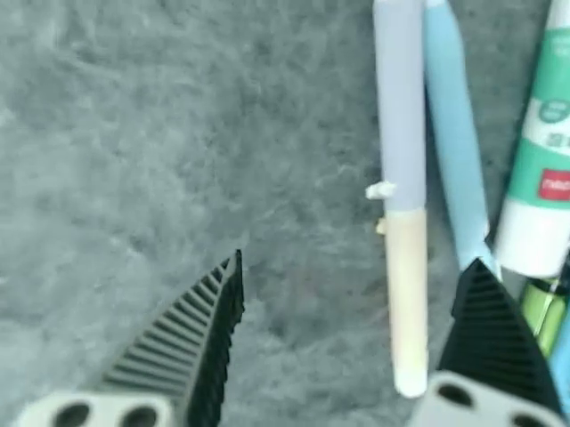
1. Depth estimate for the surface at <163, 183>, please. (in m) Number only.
0.119
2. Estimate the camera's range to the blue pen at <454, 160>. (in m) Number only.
0.121
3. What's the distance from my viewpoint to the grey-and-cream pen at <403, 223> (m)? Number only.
0.122
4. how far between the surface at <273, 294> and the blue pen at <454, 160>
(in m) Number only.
0.070
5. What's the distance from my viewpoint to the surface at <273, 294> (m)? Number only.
0.132
